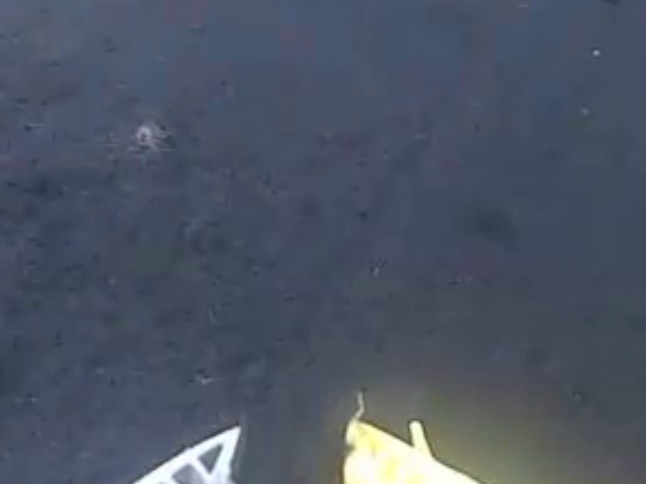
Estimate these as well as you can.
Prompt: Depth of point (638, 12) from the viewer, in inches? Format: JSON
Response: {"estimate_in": 14.9}

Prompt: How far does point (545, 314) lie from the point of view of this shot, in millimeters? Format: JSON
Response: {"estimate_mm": 269}

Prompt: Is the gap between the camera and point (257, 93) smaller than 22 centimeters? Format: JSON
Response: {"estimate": false}

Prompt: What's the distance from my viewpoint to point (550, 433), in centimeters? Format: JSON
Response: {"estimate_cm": 24.5}

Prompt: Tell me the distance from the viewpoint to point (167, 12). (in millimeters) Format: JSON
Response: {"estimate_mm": 319}

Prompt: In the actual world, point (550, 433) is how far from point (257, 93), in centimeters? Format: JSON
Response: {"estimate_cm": 13.1}

